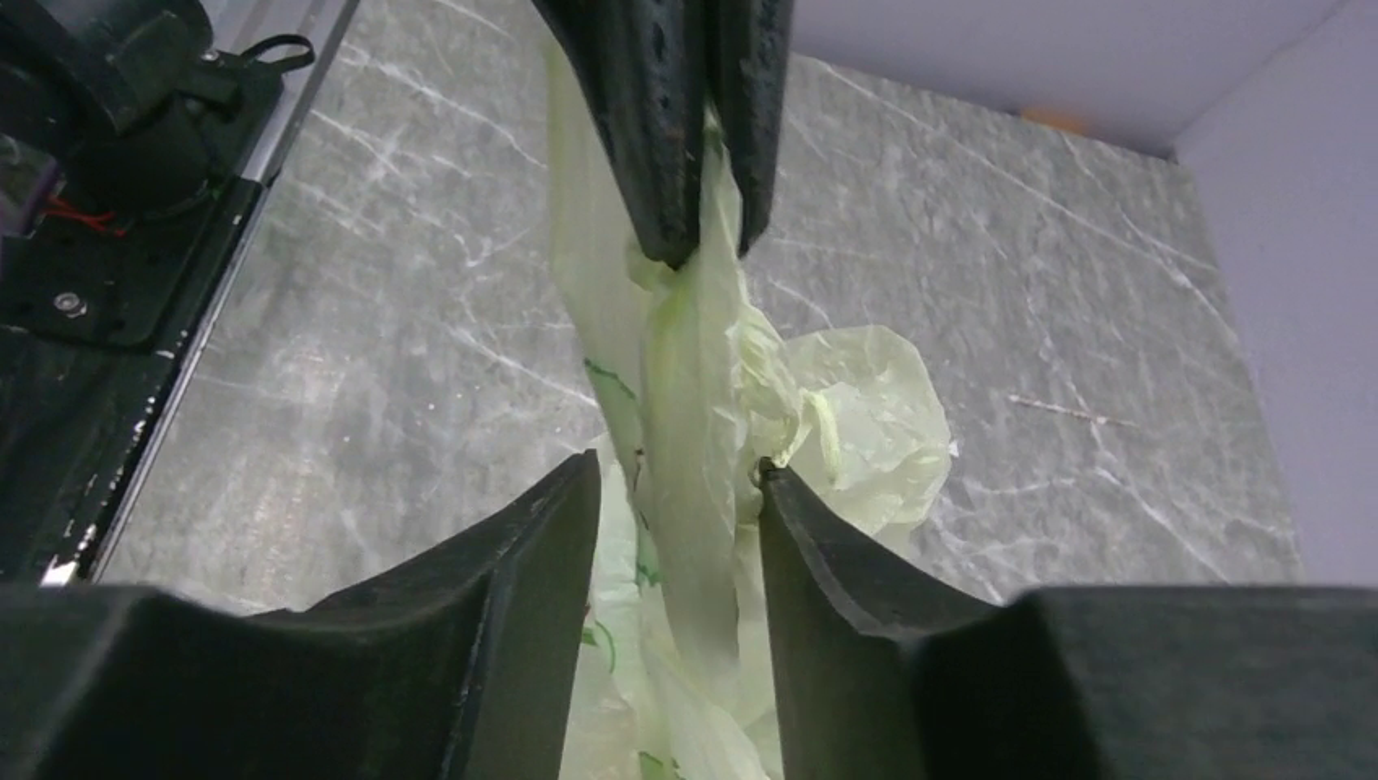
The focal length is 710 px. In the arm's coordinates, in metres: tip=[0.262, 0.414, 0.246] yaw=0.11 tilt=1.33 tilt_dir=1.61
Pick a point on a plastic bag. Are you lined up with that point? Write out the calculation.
Plastic bag: pixel (720, 397)
Where the gripper would land if lowered straight down: (570, 623)
Gap right in the picture: about -0.005 m (as if seen from straight overhead; perspective puts the point's pixel right of the landing spot)
Gap up in the picture: about -0.006 m (as if seen from straight overhead; perspective puts the point's pixel above the landing spot)
Picture right, in the arm's axes = (cos(yaw), sin(yaw)) = (cos(0.11), sin(0.11)) = (0.994, 0.110)
Picture up, in the arm's axes = (-sin(yaw), cos(yaw)) = (-0.110, 0.994)
Move = gap right * picture right + gap up * picture up = -0.005 * (0.994, 0.110) + (-0.006) * (-0.110, 0.994) = (-0.004, -0.007) m
Target = tip + move = (0.262, 0.414) + (-0.004, -0.007) = (0.258, 0.407) m
Distance to move = sqrt((-0.004)^2 + (-0.007)^2) = 0.008 m
Lined up (within 0.02 m)? 0.008 < 0.02, so yes
